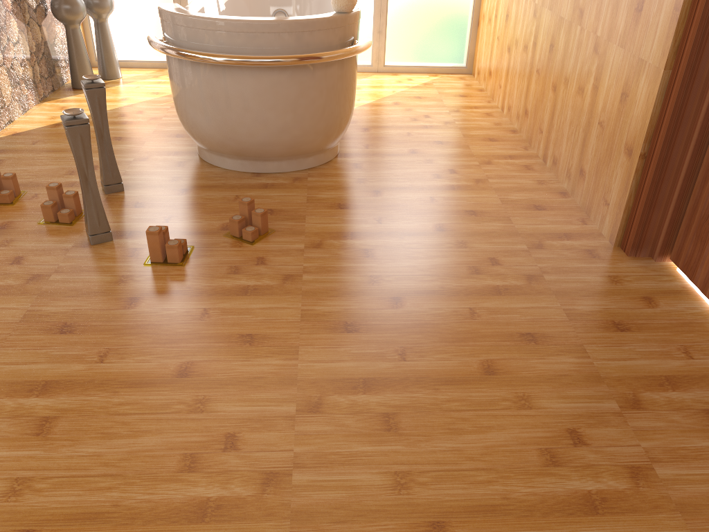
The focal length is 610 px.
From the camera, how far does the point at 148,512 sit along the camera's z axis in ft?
4.20

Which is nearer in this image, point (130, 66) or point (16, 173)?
point (16, 173)

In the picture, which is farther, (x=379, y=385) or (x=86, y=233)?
(x=86, y=233)

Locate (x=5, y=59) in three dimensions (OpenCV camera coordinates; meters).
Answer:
(-1.82, -1.08, 3.20)

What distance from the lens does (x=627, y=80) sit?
2219 millimetres

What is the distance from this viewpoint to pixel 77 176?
2740 millimetres

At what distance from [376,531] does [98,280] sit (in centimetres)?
127

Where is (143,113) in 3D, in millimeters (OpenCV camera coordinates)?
(-1207, -870, 3516)

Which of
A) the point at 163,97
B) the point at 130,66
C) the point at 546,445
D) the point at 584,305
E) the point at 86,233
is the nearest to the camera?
the point at 546,445

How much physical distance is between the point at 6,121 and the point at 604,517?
3.29 metres

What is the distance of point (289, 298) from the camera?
1.97 m

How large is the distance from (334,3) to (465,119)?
134 cm

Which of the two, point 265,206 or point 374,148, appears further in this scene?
point 374,148

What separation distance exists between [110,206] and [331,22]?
116 cm

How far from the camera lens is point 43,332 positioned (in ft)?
5.85

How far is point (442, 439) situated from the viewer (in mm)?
1477

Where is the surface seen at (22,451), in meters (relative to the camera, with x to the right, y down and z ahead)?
(-0.76, 0.43, 1.41)

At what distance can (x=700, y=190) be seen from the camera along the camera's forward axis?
2.04 metres

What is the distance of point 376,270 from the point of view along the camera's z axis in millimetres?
2130

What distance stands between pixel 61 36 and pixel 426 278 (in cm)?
315

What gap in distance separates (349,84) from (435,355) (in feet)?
4.77

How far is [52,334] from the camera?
178 centimetres

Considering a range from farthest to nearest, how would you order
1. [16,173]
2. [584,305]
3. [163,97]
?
1. [163,97]
2. [16,173]
3. [584,305]
